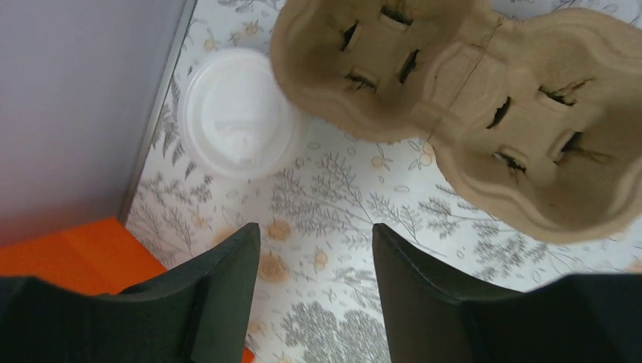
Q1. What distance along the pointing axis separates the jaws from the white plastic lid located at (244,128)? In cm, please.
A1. 10.4cm

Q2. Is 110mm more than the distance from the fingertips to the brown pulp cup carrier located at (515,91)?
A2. no

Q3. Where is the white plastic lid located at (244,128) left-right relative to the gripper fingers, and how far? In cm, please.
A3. 5.6cm left

